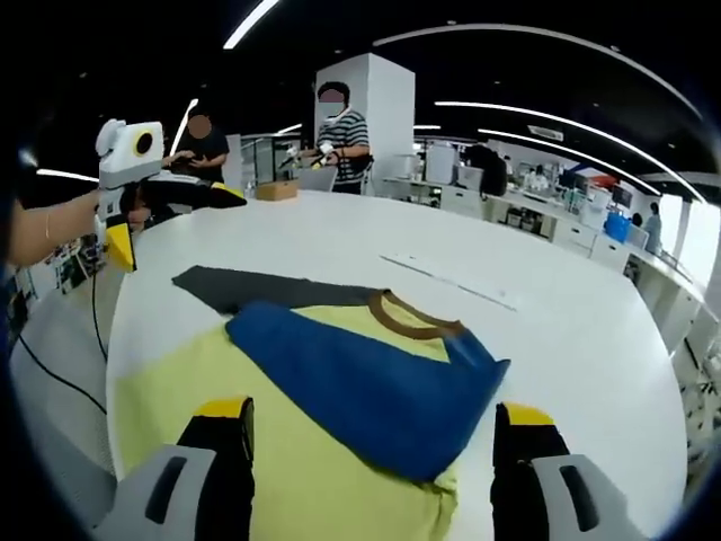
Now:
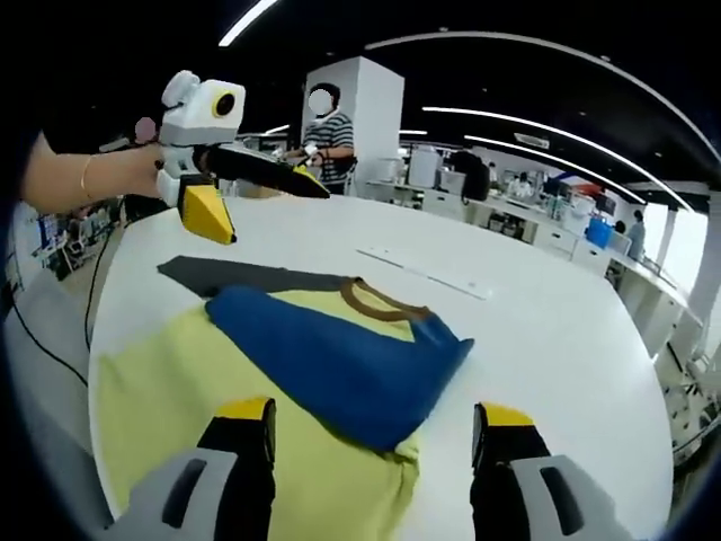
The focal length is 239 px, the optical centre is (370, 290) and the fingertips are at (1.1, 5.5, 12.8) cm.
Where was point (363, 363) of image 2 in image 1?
[398, 391]
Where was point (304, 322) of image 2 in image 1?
[331, 343]
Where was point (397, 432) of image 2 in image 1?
[435, 463]
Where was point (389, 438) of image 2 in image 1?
[427, 470]
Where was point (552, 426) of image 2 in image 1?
[578, 435]
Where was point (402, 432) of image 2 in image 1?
[441, 463]
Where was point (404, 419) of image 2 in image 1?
[443, 449]
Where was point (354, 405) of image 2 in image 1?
[391, 437]
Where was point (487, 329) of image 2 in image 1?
[519, 343]
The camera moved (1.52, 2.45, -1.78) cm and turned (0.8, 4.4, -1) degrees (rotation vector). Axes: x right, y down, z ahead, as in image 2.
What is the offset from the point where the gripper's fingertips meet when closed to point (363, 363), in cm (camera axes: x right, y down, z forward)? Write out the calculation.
Match in image 1: (398, 391)
Lens distortion: too large to triangulate
Depth ≈ 21.8 cm
Right of the camera ≈ -0.7 cm
Down from the camera ≈ 6.9 cm
From the fingertips = (right, down, depth) - fingertips = (-0.7, 6.9, 21.8) - (1.1, 5.5, 12.8) = (-1.8, 1.4, 9.0) cm
Is that point where the fingertips would close? no
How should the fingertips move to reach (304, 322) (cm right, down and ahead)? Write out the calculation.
Match in image 1: (331, 343)
Lens distortion: small
With the camera's turn undone = (331, 343) rotated by (-0.8, -4.4, 1) degrees = (311, 347)
Parallax in y = 347 - 322 = 25 px
Pixels from centre = 347 - 290 = 57 px
Depth = (focal length · move down - pixels from centre · move ahead) / parallax = (239 · 2.45 - 57 · (-1.78)) / 25 = (585.55 - (-101.46)) / 25 = 687.01 / 25 = 27.5 cm
Right of the camera ≈ -7.8 cm
Down from the camera ≈ 3.9 cm
From the fingertips = (right, down, depth) - fingertips = (-7.8, 3.9, 27.5) - (1.1, 5.5, 12.8) = (-8.9, -1.6, 14.7) cm
Is that point where the fingertips would close? no
